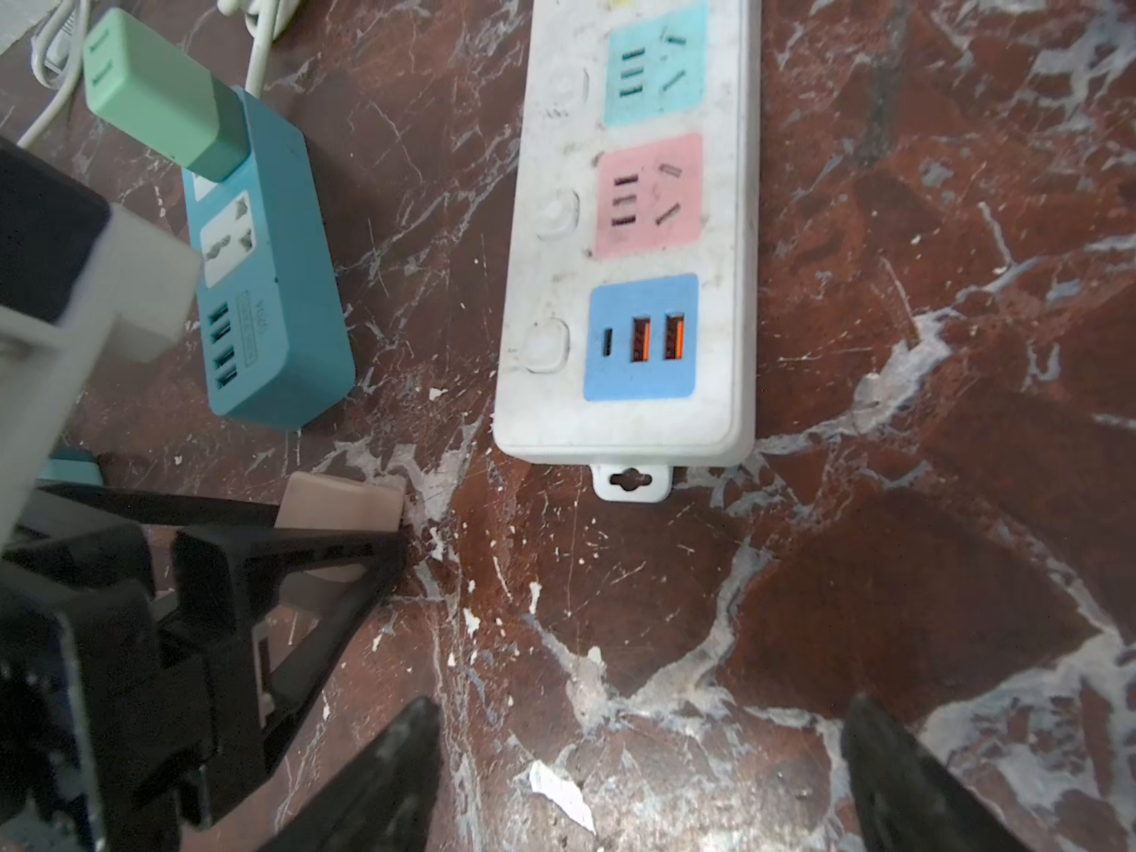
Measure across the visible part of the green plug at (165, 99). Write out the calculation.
Real size: about 4.1 cm
Edges: (138, 141), (192, 59)
Size in pixels = sqrt((192 - 138)^2 + (141 - 59)^2) = 98 px
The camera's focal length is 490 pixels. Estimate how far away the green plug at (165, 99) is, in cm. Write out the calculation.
Distance = focal length * real size / size in pixels = 490 * 4.1 / 98 = 20.5 cm
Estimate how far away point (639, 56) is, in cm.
15.8
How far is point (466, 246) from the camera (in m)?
0.214
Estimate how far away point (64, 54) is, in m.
0.387
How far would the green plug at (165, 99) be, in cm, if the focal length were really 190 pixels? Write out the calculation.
Distance = focal length * real size / size in pixels = 190 * 4.1 / 98 = 7.9 cm
